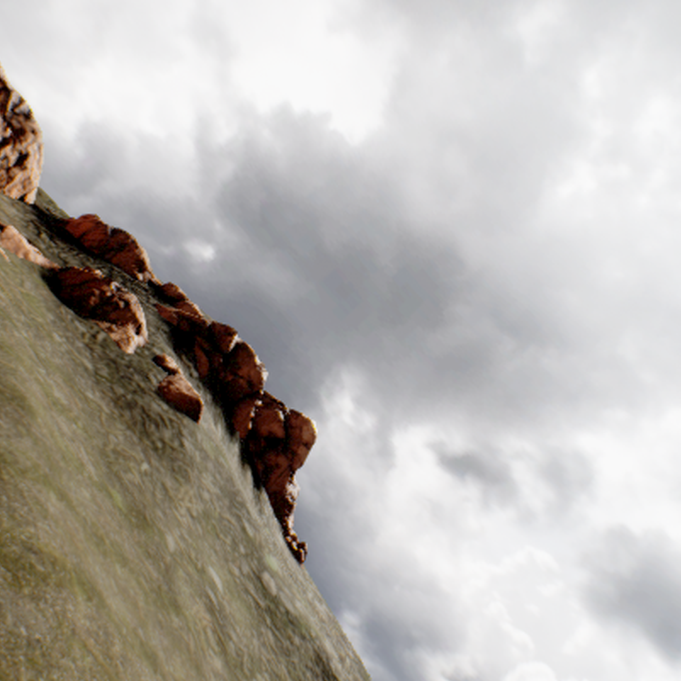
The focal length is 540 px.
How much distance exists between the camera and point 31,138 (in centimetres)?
3865

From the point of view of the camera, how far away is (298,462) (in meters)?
50.7

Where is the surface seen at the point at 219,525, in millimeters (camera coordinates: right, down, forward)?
(-5621, 8602, 26814)

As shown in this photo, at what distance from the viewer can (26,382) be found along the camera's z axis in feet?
55.5

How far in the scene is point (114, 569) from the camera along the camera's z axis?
14.5 meters

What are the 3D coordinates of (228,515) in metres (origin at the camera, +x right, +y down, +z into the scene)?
(-5.55, 8.64, 28.45)

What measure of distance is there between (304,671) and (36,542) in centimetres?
1820

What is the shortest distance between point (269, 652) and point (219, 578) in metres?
3.60

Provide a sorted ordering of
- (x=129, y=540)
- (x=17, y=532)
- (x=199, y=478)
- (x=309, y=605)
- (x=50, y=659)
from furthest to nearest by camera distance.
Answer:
(x=309, y=605) > (x=199, y=478) > (x=129, y=540) > (x=17, y=532) > (x=50, y=659)

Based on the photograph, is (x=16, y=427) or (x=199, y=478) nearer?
(x=16, y=427)

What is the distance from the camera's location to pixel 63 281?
3219cm

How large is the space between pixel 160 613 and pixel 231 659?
5.09 metres

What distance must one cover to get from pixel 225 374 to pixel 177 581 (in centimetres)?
2329

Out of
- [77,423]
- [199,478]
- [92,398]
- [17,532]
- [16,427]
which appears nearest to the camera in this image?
[17,532]

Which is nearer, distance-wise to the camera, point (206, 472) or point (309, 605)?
point (206, 472)

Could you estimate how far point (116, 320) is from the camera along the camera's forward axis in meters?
32.3

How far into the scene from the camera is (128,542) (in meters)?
16.8

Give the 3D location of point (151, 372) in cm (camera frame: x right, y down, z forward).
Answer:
(-1036, 164, 3108)

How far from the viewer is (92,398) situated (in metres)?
23.6

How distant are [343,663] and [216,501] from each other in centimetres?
1804

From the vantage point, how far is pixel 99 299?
31.9 meters

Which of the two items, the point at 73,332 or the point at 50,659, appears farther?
the point at 73,332

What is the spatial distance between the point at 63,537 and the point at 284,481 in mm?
39443
